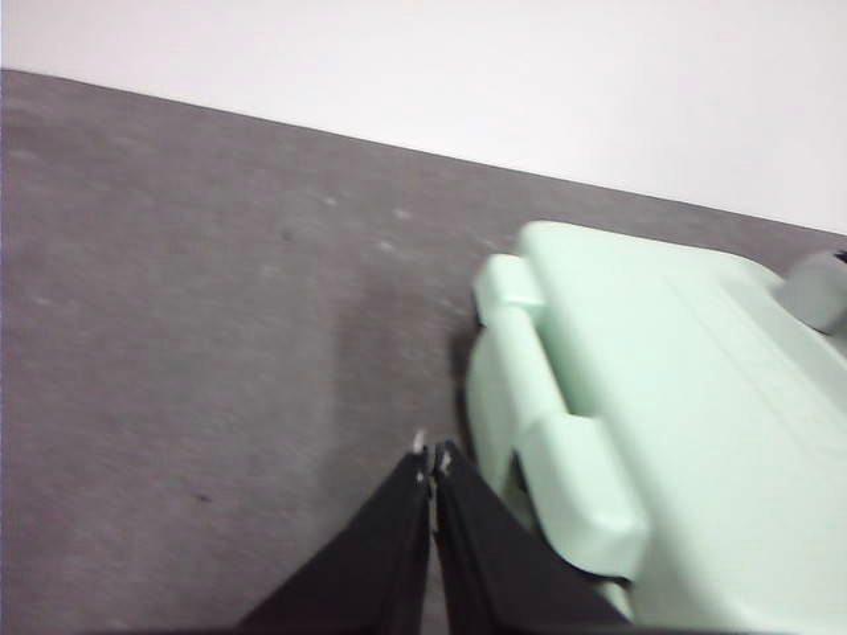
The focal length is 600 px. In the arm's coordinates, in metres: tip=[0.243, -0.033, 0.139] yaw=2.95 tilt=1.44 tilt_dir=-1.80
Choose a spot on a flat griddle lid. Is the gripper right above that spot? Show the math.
Flat griddle lid: pixel (688, 398)
Where the gripper would land: below the image
Offset right in the image ≈ 0.101 m
Offset up in the image ≈ 0.087 m
Image right, in the arm's axes = (cos(yaw), sin(yaw)) = (cos(2.95), sin(2.95)) = (-0.982, 0.190)
Image up, in the arm's axes = (-sin(yaw), cos(yaw)) = (-0.190, -0.982)
Move = offset right × image right + offset up × image up = 0.101 × (-0.982, 0.190) + 0.087 × (-0.190, -0.982) = (-0.116, -0.066) m
Goal = tip + move = (0.243, -0.033) + (-0.116, -0.066) = (0.127, -0.099) m
Length of the move = √((-0.116)² + (-0.066)²) = 0.133 m
Lined up (within 0.02 m)? 0.133 ≥ 0.02, so no
